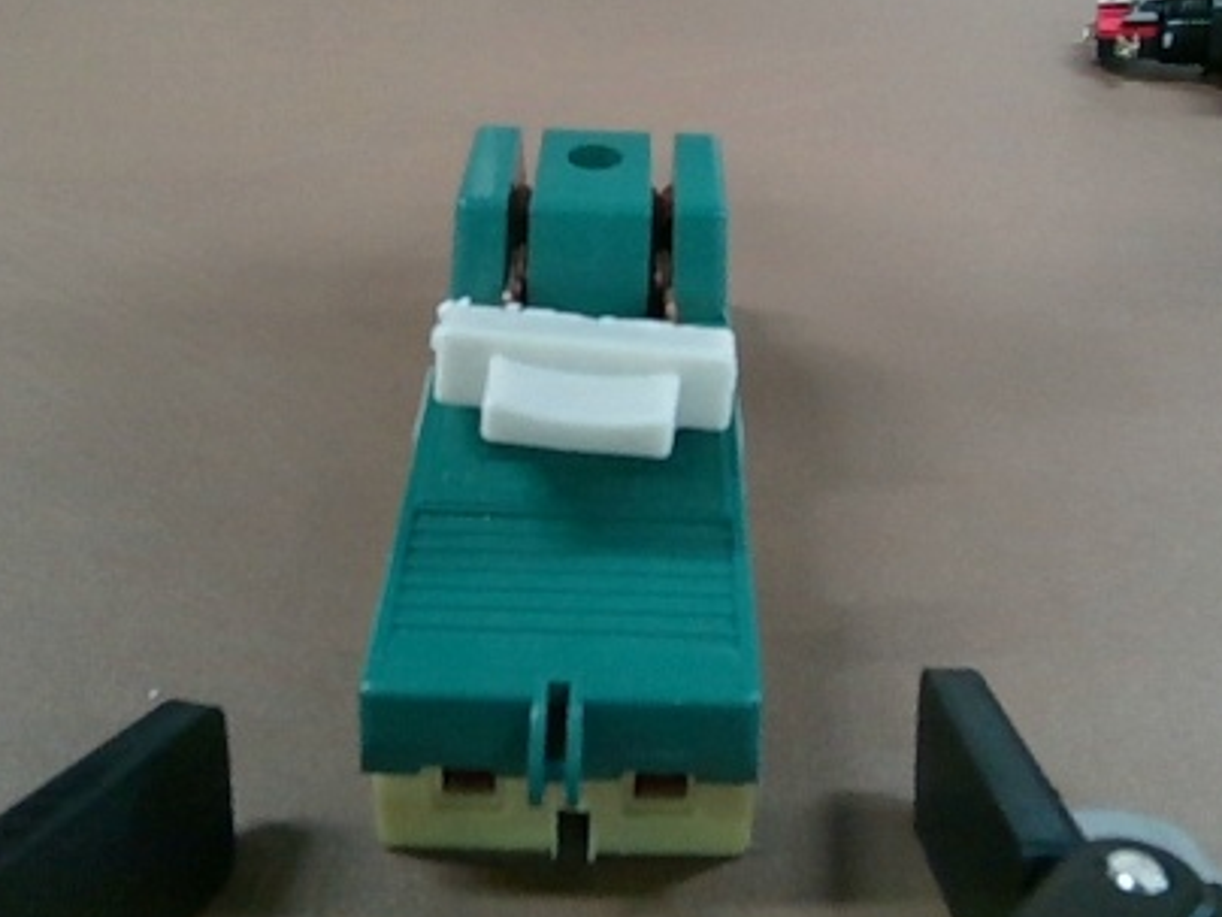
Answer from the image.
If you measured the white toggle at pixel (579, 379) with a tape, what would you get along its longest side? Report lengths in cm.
3.7 cm
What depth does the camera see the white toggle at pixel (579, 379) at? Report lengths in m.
0.144 m
